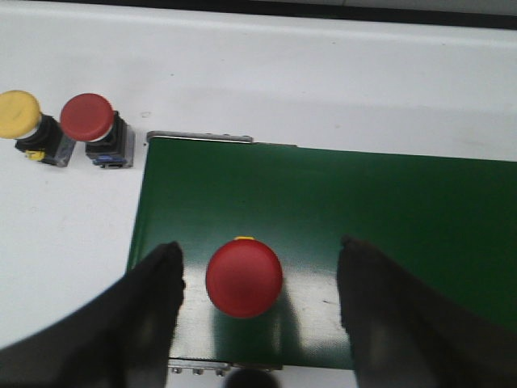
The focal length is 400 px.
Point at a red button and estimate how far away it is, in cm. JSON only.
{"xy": [245, 268], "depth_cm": 18.4}
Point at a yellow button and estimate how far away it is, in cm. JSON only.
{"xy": [20, 113], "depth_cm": 29.4}
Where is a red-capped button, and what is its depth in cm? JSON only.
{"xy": [86, 115], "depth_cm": 29.5}
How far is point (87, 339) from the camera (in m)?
0.064
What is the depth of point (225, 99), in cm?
38.3
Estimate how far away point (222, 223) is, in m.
0.281
